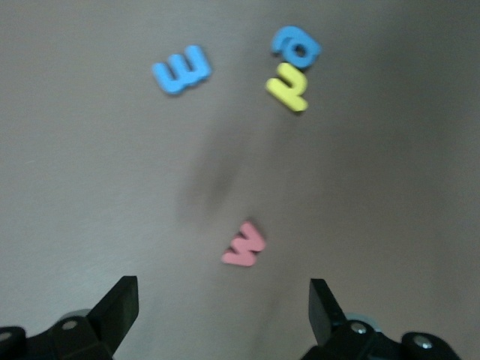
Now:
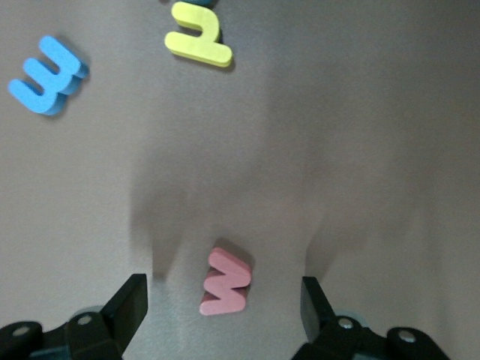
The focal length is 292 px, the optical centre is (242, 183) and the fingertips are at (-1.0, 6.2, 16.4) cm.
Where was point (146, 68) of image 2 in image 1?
[246, 92]
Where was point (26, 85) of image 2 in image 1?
[166, 70]
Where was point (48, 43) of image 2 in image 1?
[194, 50]
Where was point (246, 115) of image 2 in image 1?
[297, 145]
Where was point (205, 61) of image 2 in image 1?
[286, 104]
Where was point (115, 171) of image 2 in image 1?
[193, 147]
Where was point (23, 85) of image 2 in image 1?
[164, 69]
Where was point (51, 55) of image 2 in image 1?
[192, 59]
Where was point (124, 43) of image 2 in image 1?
[239, 71]
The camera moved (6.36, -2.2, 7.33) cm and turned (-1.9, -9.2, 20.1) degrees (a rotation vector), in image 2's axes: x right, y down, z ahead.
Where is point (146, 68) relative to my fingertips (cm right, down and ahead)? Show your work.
In image 1: (246, 92)
Lens distortion: small
Corrected for the turn = (246, 92) rotated by (1.9, 9.2, -20.1) degrees = (259, 77)
Parallax in x = 259 - 146 = 113 px
Pixels from centre = 259 - 242 = 17 px
Depth = (focal length · move right - pixels from centre · move ahead) / parallax = (292 · 6.36 - 17 · 7.33) / 113 = (1857.12 - 124.61) / 113 = 1732.51 / 113 = 15.3 cm
Right of the camera = (x - centre x) · depth / focal length = (146 - 242) · 15.3 / 292 = -5.0 cm
Down from the camera = (y - centre y) · depth / focal length = (68 - 183) · 15.3 / 292 = -6.0 cm
Offset = (right, down, depth) - fingertips = (-5.0, -6.0, 15.3) - (-1.0, 6.2, 16.4) = (-4.0, -12.2, -1.1) cm
Is that point where the fingertips would close? no
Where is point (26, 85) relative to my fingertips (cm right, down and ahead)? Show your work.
In image 1: (166, 70)
Lens distortion: small
Corrected for the turn = (166, 70) rotated by (1.9, 9.2, -20.1) degrees = (178, 88)
Parallax in x = 178 - 26 = 152 px
Pixels from centre = 178 - 242 = -64 px
Depth = (focal length · move right - pixels from centre · move ahead) / parallax = (292 · 6.36 - (-64) · 7.33) / 152 = (1857.12 - (-469.12)) / 152 = 2326.24 / 152 = 15.3 cm
Right of the camera ≈ -11.5 cm
Down from the camera ≈ -5.2 cm
Offset = (right, down, depth) - fingertips = (-11.5, -5.2, 15.3) - (-1.0, 6.2, 16.4) = (-10.5, -11.4, -1.1) cm
Is that point where the fingertips would close? no
